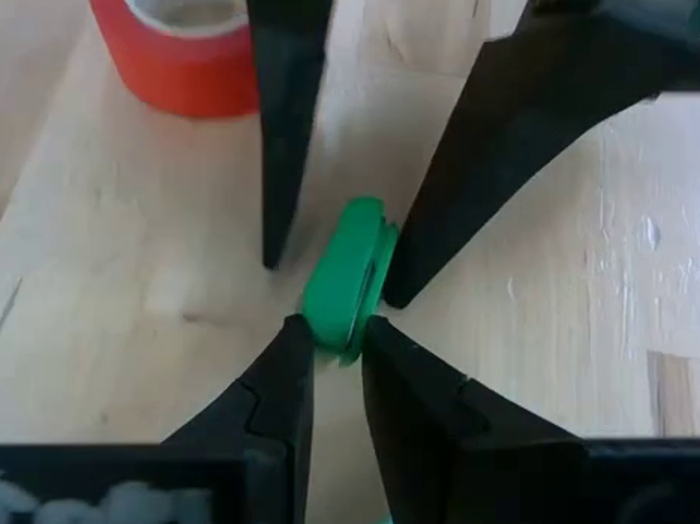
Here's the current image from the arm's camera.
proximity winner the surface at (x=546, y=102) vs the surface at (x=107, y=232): The surface at (x=546, y=102)
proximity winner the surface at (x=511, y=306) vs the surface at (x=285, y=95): The surface at (x=285, y=95)
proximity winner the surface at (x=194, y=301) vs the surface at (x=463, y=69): The surface at (x=194, y=301)
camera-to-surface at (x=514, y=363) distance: 13 cm
